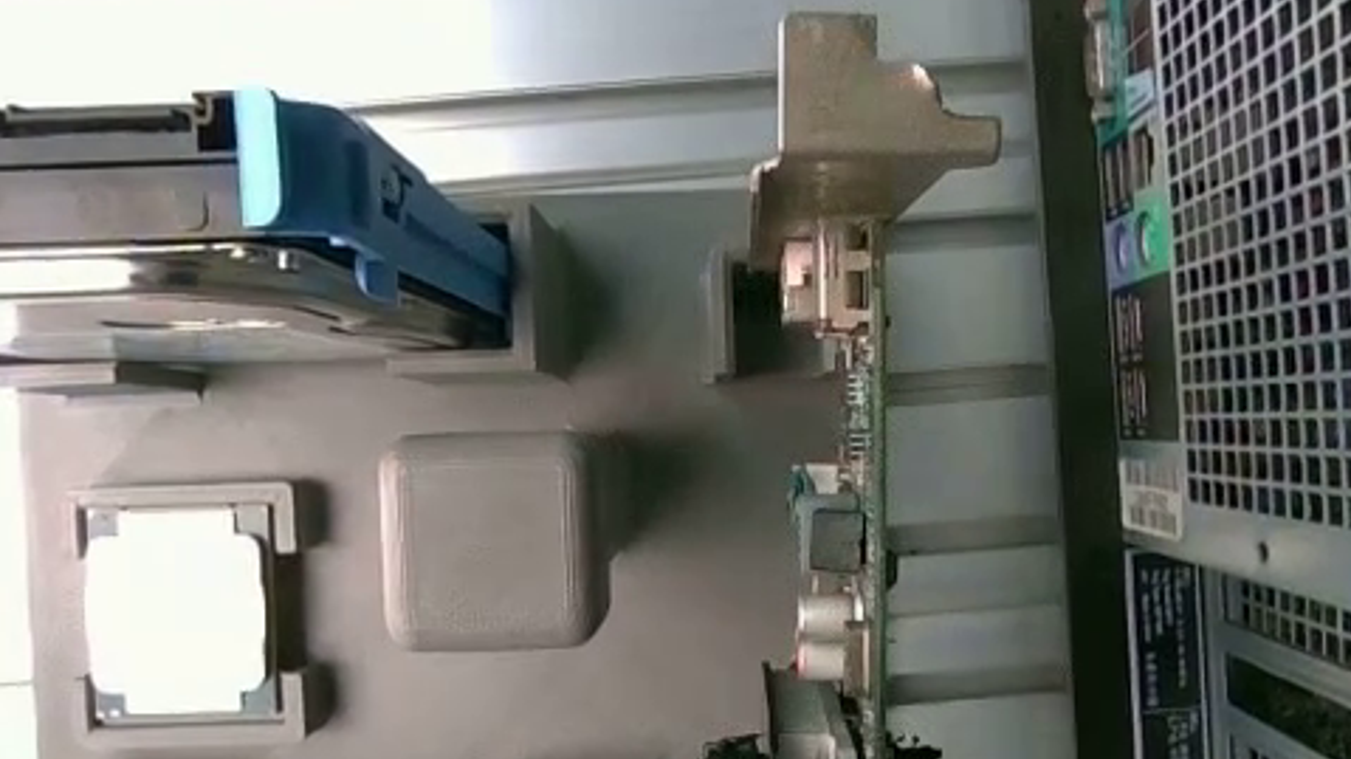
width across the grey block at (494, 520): 3cm
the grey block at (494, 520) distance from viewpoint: 15cm
